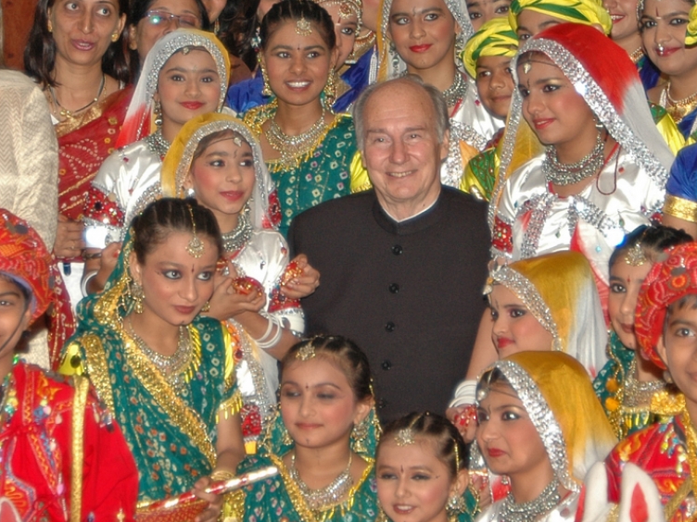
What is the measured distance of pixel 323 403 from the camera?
155 inches

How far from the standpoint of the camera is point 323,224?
4664 mm

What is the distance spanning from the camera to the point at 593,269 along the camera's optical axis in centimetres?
436

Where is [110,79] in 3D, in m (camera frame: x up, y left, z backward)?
(0.71, 0.92, -5.61)

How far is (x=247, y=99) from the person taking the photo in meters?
5.82

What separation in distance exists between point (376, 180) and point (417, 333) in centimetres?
51

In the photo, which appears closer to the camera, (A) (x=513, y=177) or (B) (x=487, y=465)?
(B) (x=487, y=465)

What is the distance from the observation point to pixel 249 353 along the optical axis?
14.7 ft

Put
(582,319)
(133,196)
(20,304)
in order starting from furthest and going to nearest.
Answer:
(133,196) → (582,319) → (20,304)

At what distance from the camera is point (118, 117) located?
540 cm

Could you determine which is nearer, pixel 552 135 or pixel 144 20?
pixel 552 135

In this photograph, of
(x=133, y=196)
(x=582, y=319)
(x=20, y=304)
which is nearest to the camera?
(x=20, y=304)

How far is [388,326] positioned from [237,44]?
2186 mm

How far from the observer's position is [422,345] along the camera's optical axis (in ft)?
14.5

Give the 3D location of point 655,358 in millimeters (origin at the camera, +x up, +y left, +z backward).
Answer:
(-223, -701, -3236)

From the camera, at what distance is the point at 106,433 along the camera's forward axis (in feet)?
10.9

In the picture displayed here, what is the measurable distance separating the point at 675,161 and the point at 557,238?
0.45 metres

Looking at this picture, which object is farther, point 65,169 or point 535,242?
point 65,169

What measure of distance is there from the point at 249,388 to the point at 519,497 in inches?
43.7

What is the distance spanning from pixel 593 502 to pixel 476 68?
2907 millimetres

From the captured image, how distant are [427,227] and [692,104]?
1333 mm

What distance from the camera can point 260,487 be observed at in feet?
13.4

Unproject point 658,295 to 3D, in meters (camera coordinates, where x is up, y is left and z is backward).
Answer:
(-0.08, -0.69, -3.15)
